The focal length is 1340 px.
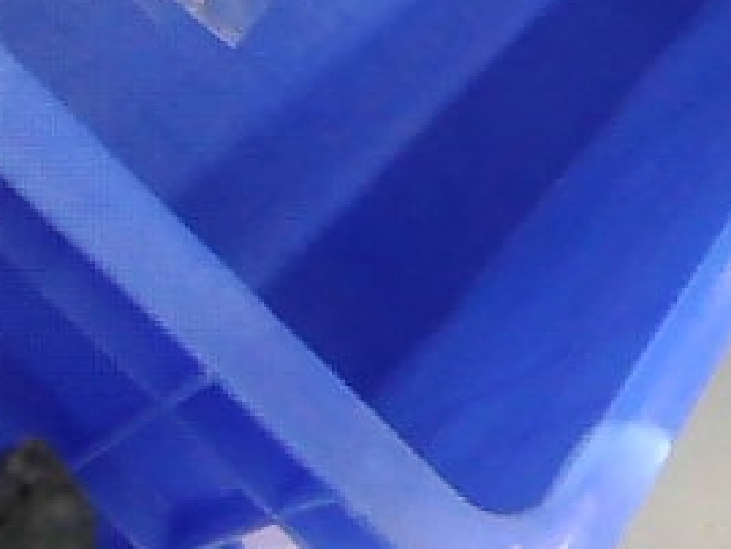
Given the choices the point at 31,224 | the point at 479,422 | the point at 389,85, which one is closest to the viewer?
the point at 31,224

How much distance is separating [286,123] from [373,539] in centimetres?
24.2

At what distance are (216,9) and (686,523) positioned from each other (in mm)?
1201

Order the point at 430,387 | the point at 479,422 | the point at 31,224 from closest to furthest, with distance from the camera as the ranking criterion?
the point at 31,224 → the point at 479,422 → the point at 430,387

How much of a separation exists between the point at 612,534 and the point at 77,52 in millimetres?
243

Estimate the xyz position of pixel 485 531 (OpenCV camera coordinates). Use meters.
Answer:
(0.019, 0.041, 0.215)

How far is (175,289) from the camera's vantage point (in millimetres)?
204

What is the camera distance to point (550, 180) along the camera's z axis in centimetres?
48.4

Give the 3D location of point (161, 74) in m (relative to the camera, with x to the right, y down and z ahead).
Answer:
(-0.061, -0.061, 0.419)

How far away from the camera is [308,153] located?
43.9cm

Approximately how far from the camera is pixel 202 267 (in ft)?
0.680

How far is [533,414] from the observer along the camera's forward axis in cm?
27.4

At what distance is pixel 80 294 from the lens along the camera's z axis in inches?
8.55

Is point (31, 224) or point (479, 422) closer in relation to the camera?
point (31, 224)

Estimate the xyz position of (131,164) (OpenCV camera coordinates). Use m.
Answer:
(-0.067, -0.032, 0.404)

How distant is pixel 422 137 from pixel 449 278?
52 millimetres

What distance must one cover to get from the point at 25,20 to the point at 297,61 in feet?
0.286

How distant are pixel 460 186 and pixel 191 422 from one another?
0.820 feet

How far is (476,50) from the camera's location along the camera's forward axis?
1.607ft

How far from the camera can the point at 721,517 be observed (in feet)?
5.009

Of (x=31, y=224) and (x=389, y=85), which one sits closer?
(x=31, y=224)

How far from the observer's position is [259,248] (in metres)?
0.418
